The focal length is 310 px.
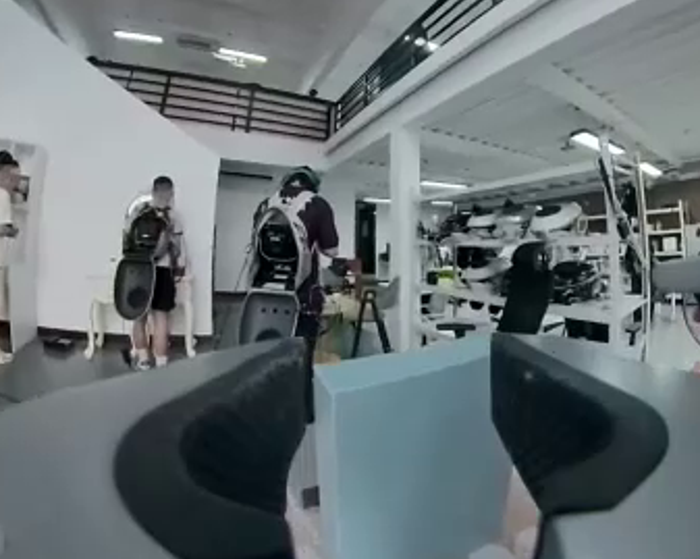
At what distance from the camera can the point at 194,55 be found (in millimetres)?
6061

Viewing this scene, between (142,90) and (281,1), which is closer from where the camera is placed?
(142,90)

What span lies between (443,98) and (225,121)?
3.713m

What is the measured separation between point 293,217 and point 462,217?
5.058ft

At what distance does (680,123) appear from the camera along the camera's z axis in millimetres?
2318

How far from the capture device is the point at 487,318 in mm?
3001

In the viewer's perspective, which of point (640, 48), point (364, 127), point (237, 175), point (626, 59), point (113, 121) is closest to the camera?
point (640, 48)

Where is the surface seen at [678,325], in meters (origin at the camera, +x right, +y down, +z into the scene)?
(4.683, 1.070, 3.281)

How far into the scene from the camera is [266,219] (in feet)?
5.359

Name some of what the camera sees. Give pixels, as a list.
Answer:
- block [393,489]

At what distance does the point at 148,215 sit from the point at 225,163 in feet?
8.765

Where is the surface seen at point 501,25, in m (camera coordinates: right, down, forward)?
(0.992, -1.652, 1.457)

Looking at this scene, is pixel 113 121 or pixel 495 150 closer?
pixel 113 121

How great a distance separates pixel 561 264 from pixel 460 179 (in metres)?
4.330

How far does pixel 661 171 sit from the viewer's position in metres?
3.751

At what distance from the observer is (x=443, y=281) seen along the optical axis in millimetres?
2758

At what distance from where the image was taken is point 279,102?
4716 mm

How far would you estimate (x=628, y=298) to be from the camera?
158.3 centimetres
